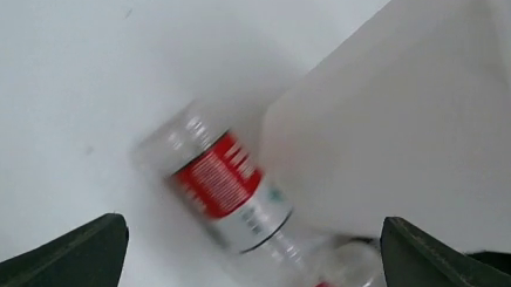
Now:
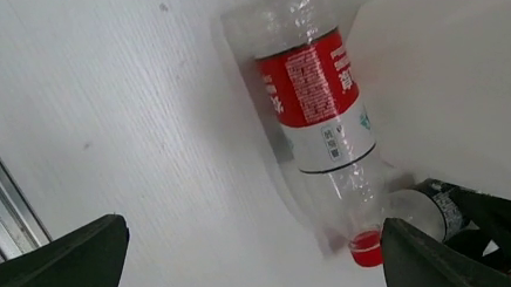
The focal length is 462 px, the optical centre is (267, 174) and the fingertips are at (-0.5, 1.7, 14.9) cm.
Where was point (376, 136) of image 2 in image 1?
[291, 204]
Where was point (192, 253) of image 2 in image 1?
out of view
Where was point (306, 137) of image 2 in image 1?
[230, 224]
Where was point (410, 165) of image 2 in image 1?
[332, 222]
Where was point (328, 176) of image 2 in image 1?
[262, 250]
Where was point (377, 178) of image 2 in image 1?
[308, 245]
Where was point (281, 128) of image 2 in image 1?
[210, 223]
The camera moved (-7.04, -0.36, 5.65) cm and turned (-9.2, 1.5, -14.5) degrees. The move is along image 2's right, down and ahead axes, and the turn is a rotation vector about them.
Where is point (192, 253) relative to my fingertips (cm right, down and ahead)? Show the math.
In image 1: out of view, so can't triangulate
Depth by eye ≈ 33.6 cm
Right of the camera = (x - centre x) * depth / focal length = (192 - 267) * 33.6 / 462 = -5.5 cm
Down from the camera = (y - centre y) * depth / focal length = (253 - 174) * 33.6 / 462 = 5.7 cm
From the fingertips = (right, down, depth) - fingertips = (-5.5, 5.7, 33.6) - (-0.5, 1.7, 14.9) = (-5.0, 4.0, 18.7) cm
Would closing now pinch that exact spot? no
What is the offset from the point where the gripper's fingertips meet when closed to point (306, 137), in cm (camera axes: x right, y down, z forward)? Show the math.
In image 1: (230, 224)
Lens distortion: small
Without the rotation = (230, 224) rotated by (9.2, -1.5, 14.5) degrees = (216, 138)
Shift in x = 216 - 306 = -90 px
Pixels from centre = 216 - 267 = -51 px
Depth = (focal length * move right - pixels from centre * move ahead) / shift = (462 * (-7.04) - (-51) * 5.65) / (-90) = (-3252.48 - (-288.15)) / (-90) = -2964.33 / (-90) = 32.9 cm
Right of the camera = (x - centre x) * depth / focal length = (306 - 267) * 32.9 / 462 = 2.8 cm
Down from the camera = (y - centre y) * depth / focal length = (137 - 174) * 32.9 / 462 = -2.6 cm
From the fingertips = (right, down, depth) - fingertips = (2.8, -2.6, 32.9) - (-0.5, 1.7, 14.9) = (3.3, -4.3, 18.0) cm
Would closing now pinch that exact spot? no
